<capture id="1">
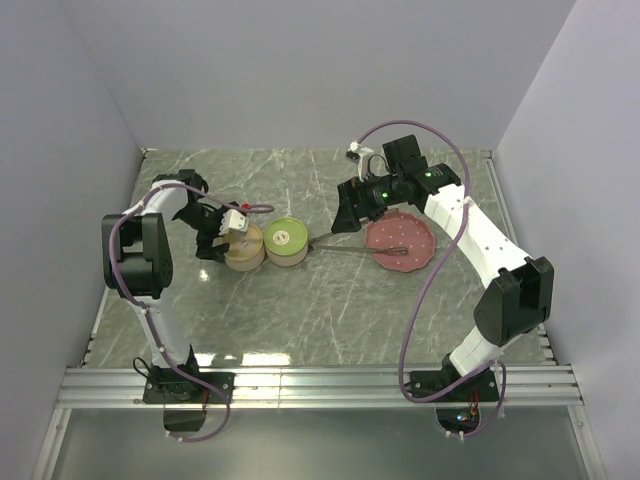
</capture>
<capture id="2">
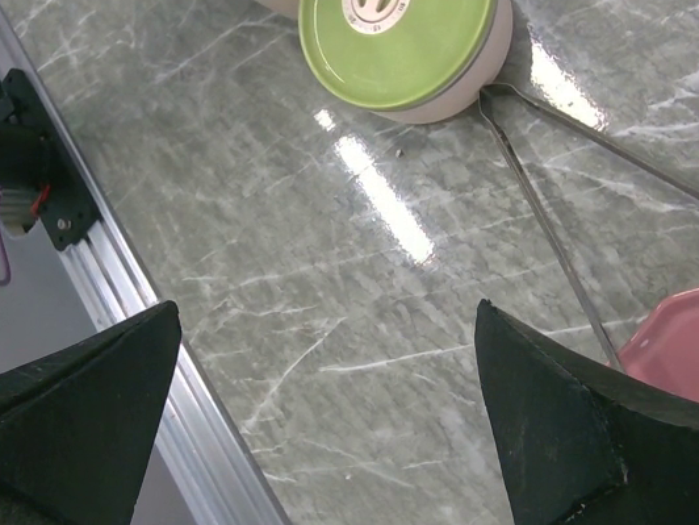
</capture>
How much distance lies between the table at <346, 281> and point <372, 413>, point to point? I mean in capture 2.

0.100m

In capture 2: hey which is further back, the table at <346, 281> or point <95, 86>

point <95, 86>

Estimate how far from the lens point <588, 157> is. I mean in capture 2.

0.307m

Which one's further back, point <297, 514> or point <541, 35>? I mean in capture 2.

point <297, 514>

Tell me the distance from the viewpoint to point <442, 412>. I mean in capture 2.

0.360m

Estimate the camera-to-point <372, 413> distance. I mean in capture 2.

0.385m

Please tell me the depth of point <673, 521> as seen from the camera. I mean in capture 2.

0.062m

